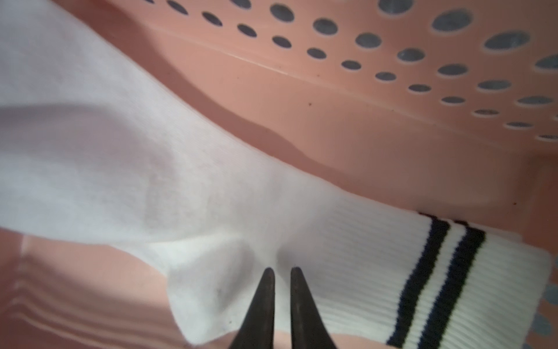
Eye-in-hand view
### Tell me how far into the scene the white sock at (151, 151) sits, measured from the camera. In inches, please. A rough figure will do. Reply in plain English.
Seen from the camera, the white sock at (151, 151) lies at a depth of 4in.

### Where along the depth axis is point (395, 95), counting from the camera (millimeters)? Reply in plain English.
Point (395, 95) has a depth from the camera of 89mm.

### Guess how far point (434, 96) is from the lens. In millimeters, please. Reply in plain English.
The depth of point (434, 96) is 81mm.

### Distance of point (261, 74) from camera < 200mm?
Yes

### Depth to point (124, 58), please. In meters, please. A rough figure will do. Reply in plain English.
In camera coordinates, point (124, 58) has a depth of 0.09m.

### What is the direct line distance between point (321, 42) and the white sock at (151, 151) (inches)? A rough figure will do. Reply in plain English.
Going straight from point (321, 42) to the white sock at (151, 151) covers 3in.

